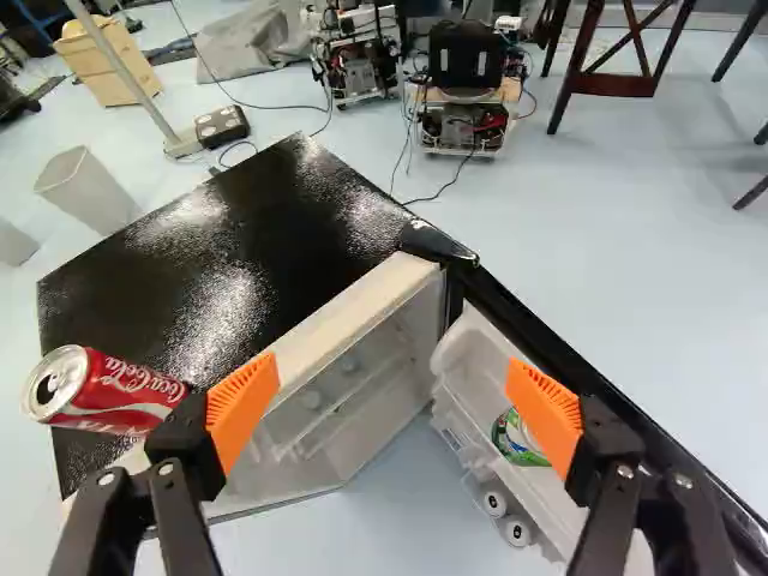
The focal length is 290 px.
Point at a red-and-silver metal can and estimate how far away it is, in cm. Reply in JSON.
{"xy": [84, 389], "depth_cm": 19.8}
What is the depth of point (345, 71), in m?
1.93
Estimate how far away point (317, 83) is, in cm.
233.7
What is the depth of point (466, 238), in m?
1.38
